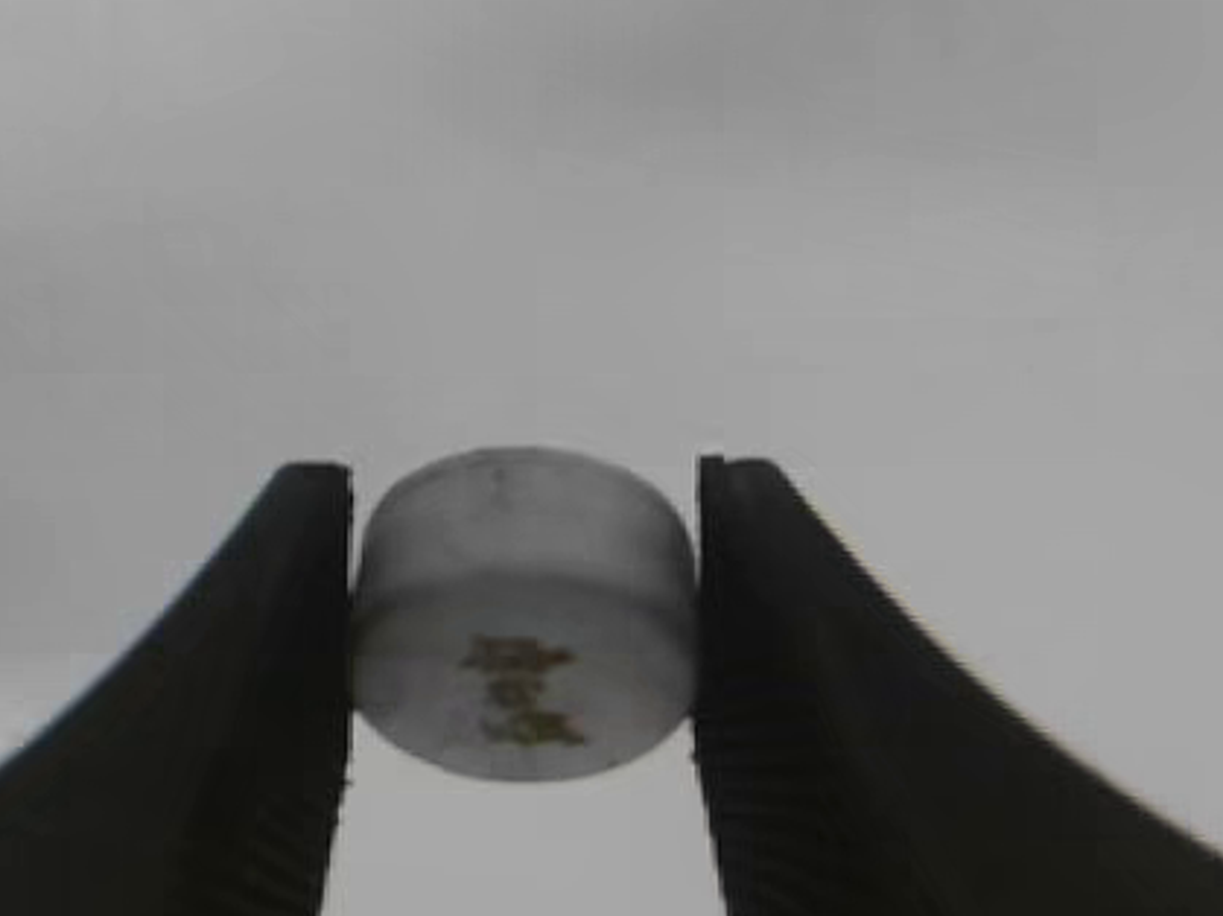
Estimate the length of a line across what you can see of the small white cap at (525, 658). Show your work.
Actual size ≈ 2.7 cm
Edges: (525, 447), (525, 783)
Size in the image = 783 - 447 = 336 px
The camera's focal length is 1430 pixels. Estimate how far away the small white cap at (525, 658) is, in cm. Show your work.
Depth = focal length * actual size / size in the image = 1430 * 2.7 / 336 = 11.5 cm
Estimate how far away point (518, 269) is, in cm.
31.5
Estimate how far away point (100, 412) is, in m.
0.311
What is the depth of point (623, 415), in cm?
33.9
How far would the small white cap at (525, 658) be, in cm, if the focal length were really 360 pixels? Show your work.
Depth = focal length * actual size / size in the image = 360 * 2.7 / 336 = 2.9 cm
